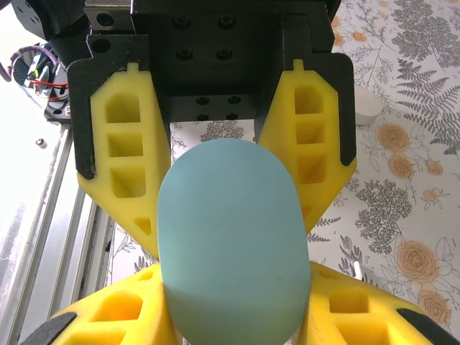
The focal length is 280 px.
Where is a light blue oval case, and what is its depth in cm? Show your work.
Position in the image: (235, 264)
Endpoints: (159, 248), (305, 238)
Size in pixels = √((305 − 159)² + (248 − 238)²) = 146 px
Real size ≈ 3.9 cm
Distance from the camera = focal length × real size ÷ size in pixels = 280 × 3.9 ÷ 146 = 7.5 cm
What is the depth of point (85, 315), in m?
0.06
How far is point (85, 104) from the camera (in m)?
0.09
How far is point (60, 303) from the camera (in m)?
0.26
